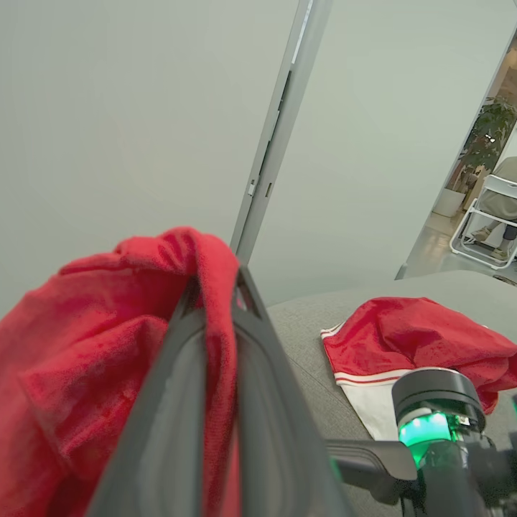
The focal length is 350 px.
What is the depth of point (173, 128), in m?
0.614
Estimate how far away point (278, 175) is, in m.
0.822
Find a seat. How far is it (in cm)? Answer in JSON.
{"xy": [497, 185], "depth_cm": 287.8}
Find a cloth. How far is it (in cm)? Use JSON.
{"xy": [401, 336], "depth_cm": 45.8}
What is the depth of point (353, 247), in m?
1.175
